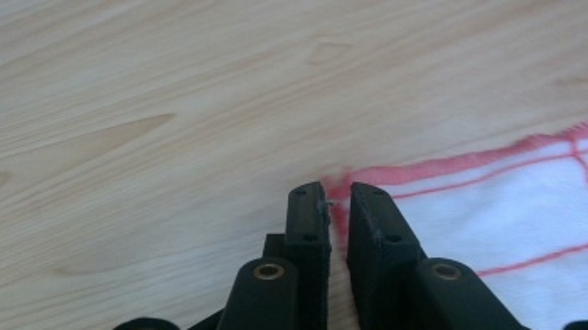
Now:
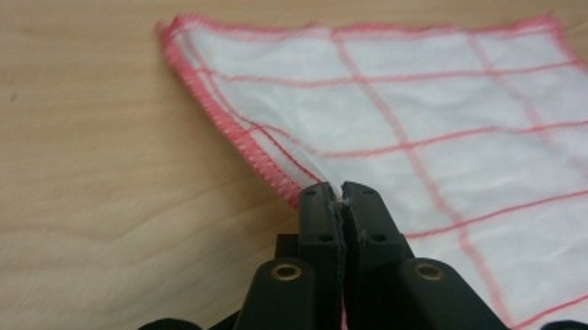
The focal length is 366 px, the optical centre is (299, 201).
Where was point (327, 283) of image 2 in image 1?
on the gripper
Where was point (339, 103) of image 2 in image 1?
hidden
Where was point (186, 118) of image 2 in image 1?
out of view
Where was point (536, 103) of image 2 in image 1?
out of view
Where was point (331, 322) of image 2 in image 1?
on the gripper
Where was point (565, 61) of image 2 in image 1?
out of view
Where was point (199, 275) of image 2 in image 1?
out of view
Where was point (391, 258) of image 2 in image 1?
on the gripper
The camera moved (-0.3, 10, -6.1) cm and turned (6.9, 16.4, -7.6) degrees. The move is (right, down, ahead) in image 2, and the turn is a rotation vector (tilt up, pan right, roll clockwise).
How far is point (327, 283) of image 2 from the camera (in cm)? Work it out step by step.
In image 1: it moves with the camera, so can't triangulate
Depth ≈ 7.9 cm
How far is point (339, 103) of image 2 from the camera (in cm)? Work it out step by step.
In image 1: hidden, so can't triangulate
Depth ≈ 18.3 cm
